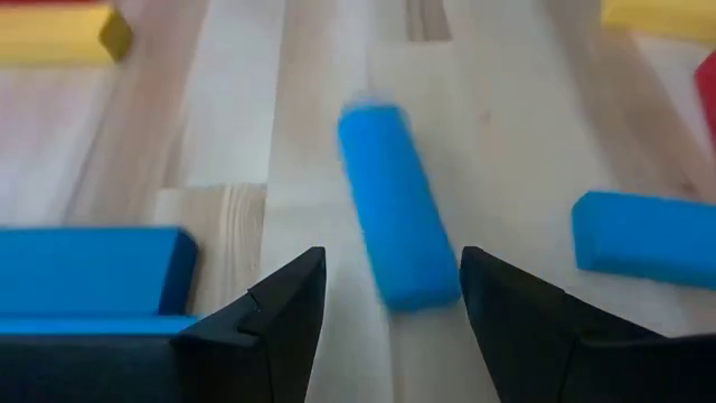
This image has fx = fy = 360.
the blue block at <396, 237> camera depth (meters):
0.116
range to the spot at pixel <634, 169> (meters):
0.144
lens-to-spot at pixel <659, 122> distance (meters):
0.155
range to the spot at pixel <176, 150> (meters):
0.154
